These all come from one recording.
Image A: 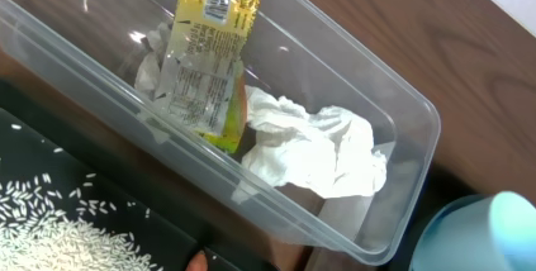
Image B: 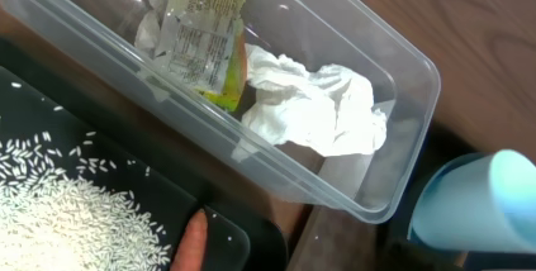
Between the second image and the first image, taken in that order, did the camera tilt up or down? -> up
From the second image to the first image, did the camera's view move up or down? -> up
